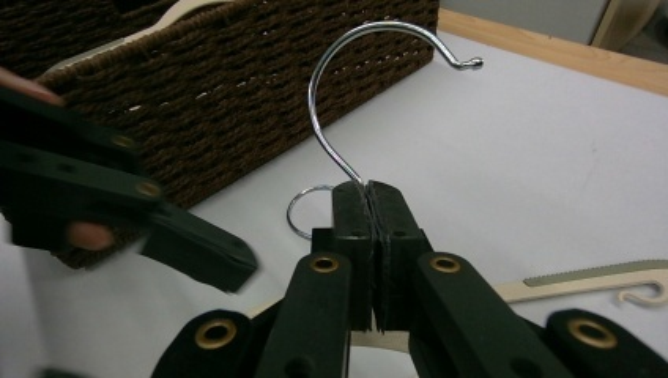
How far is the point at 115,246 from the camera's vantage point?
239 millimetres

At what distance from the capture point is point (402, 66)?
0.334 meters

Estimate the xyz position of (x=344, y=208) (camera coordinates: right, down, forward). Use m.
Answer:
(0.003, 0.005, 0.093)

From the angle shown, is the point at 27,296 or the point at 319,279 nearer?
the point at 319,279

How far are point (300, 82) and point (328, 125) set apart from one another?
0.193 ft

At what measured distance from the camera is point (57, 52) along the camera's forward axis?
365 millimetres

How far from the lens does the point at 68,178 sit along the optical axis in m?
0.104

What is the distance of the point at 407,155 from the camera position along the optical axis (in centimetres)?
27.6

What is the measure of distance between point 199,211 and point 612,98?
354mm

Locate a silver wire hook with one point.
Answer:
(312, 93)

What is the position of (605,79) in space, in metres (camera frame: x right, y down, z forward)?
(0.247, -0.099, 0.308)

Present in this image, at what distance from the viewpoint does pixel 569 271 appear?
19.5 centimetres

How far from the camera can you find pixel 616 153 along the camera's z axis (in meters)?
0.249

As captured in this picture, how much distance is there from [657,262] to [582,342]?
0.650 feet

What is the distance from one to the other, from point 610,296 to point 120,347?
0.907ft

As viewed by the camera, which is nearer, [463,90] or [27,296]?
[27,296]

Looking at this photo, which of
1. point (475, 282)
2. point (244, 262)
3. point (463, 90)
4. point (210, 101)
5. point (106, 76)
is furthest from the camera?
point (463, 90)

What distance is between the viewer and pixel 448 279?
0.218ft
